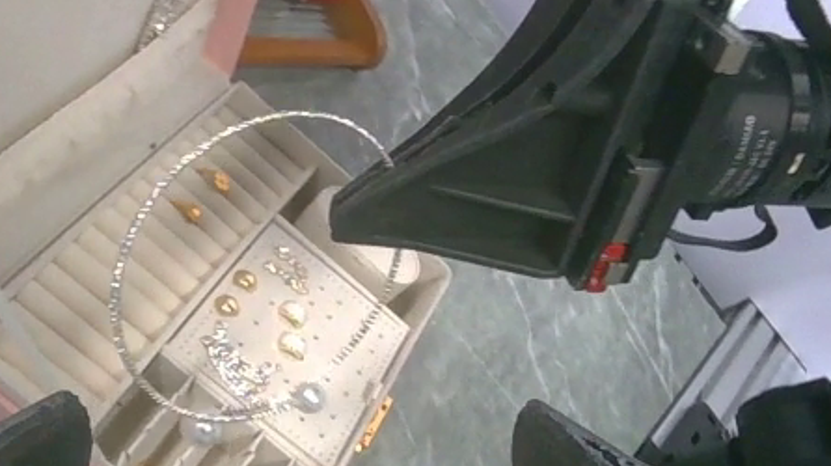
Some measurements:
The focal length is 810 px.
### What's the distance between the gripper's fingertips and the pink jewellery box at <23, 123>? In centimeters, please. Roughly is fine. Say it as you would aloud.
twenty-two centimetres

